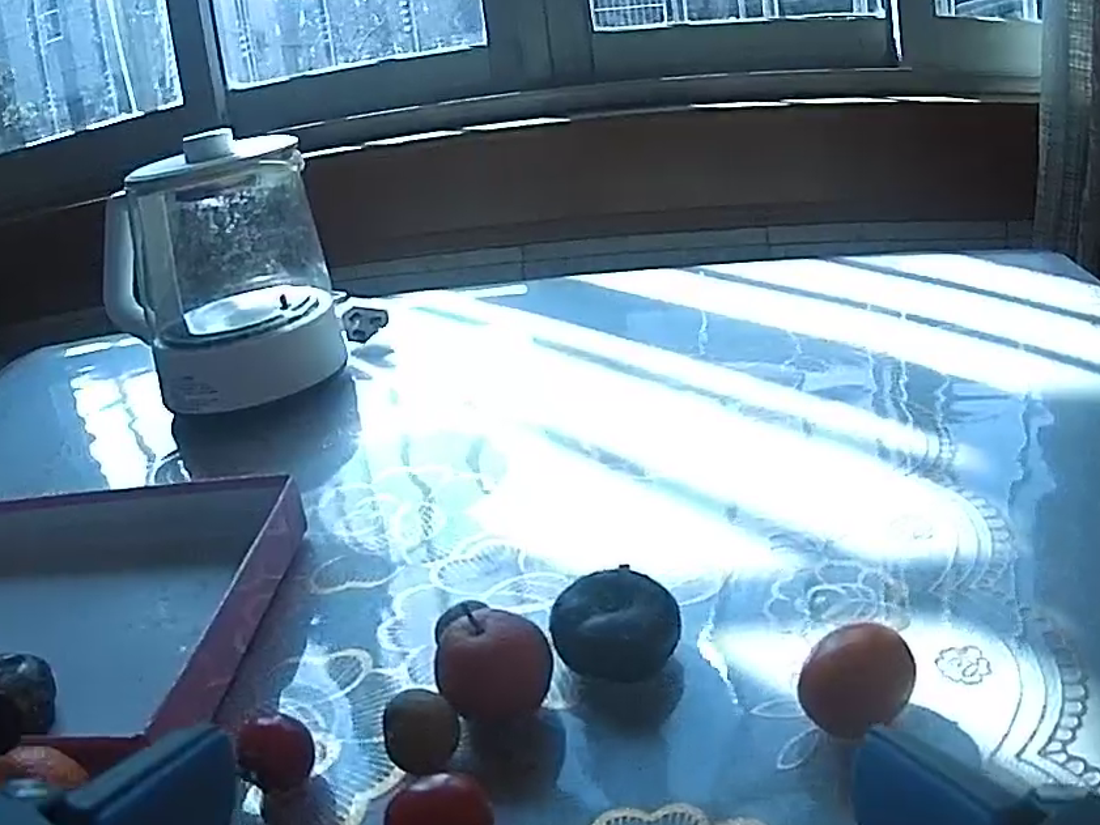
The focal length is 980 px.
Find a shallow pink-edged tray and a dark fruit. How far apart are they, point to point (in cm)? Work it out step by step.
Shallow pink-edged tray: pixel (145, 594), depth ≈ 42.6 cm
Dark fruit: pixel (610, 622), depth ≈ 32.9 cm
Difference across the image ≈ 20.9 cm
Depth difference = 42.6 − 32.9 = 9.7 cm
Distance = √(difference across the image² + depth difference²) = √(20.9² + 9.7²) = 23.0 cm
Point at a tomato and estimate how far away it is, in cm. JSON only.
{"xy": [276, 752], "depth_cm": 29.5}
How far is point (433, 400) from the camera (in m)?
0.594
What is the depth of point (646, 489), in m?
0.459
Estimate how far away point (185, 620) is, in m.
0.402
